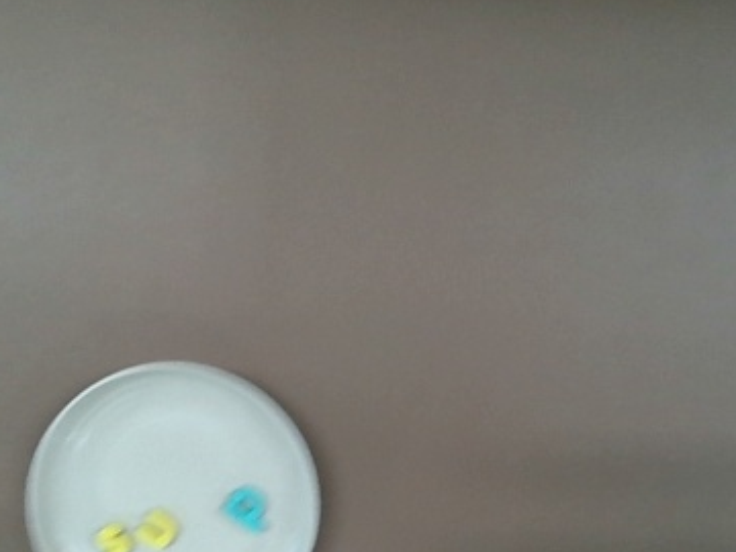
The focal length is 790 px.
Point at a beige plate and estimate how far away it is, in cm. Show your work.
Pixel: (174, 503)
Edges: (25, 504), (319, 504)
Apparent size = 319 - 25 = 294 px
Physical size ≈ 20.3 cm
Distance = focal length · physical size / apparent size = 790 · 20.3 / 294 = 54.5 cm
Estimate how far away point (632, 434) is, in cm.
55.3
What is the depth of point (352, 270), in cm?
54.6
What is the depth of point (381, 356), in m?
0.552
